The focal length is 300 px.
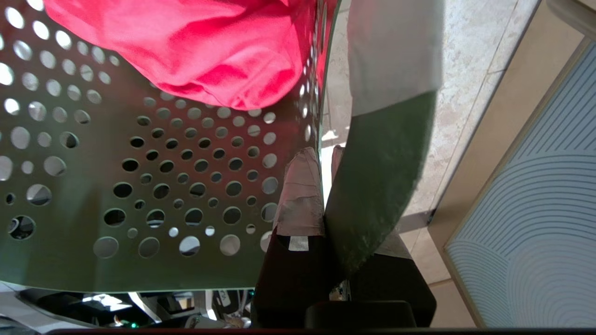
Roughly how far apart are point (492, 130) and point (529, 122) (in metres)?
0.11

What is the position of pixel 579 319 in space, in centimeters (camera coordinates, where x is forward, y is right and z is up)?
(59.5, 56.6, -29.9)

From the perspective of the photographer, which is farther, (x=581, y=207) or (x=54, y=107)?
(x=581, y=207)

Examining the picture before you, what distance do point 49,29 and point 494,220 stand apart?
930 millimetres

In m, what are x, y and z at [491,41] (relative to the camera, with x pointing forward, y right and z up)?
(0.555, 0.363, 0.243)

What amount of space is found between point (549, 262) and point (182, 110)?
78.1 cm

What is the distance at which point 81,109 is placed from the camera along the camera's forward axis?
8.45 inches

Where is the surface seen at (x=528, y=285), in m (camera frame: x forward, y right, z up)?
(0.714, 0.558, -0.280)

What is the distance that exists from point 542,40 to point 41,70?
2.292ft

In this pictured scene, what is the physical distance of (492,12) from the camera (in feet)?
1.67

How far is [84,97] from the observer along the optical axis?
0.709 ft

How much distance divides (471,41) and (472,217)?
1.777 ft

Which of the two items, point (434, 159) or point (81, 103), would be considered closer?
point (81, 103)

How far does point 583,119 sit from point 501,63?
0.613 ft

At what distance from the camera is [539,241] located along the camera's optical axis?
645 millimetres

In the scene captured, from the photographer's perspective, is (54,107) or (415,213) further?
(415,213)

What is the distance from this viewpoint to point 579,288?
57.4 centimetres

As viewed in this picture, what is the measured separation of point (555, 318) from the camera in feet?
2.15

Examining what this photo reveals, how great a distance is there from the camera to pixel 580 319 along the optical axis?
0.59 metres

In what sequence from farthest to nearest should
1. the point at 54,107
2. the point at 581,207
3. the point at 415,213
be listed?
1. the point at 415,213
2. the point at 581,207
3. the point at 54,107

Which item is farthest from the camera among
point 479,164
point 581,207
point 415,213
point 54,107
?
point 415,213

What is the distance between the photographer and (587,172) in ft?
1.64

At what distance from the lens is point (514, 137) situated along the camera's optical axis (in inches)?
25.25
